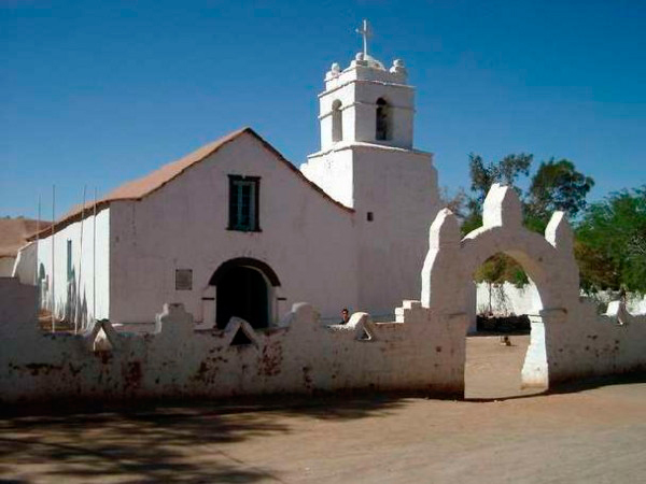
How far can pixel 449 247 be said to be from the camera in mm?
12812

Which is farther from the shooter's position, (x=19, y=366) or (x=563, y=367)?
(x=563, y=367)

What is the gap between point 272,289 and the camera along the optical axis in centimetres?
2009

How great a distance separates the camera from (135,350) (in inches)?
390

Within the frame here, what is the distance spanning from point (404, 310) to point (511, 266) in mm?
24448

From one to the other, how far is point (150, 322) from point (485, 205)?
9097 millimetres

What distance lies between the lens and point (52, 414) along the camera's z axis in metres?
9.15

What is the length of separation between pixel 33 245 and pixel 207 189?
1404cm

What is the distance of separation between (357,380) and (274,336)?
5.67 feet

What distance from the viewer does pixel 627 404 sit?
12.2 m

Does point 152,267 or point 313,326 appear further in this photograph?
point 152,267

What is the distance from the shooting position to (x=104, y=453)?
24.7ft

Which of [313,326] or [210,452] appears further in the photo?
[313,326]

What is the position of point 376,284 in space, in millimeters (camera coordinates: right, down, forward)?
(1641, 1309, 22344)

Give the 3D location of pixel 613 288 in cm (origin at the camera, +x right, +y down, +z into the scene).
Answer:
(1214, 196, 3038)

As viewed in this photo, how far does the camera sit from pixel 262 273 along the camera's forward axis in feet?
66.4

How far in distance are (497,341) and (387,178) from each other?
6510 mm

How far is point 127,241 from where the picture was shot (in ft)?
60.1

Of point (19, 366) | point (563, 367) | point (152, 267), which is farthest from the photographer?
point (152, 267)

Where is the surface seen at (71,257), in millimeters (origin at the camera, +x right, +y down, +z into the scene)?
(-7843, 487, 22641)

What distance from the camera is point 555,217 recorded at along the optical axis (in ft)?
47.6

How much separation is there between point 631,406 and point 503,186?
4.49m

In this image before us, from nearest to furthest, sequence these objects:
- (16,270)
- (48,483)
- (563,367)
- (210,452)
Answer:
(48,483)
(210,452)
(563,367)
(16,270)
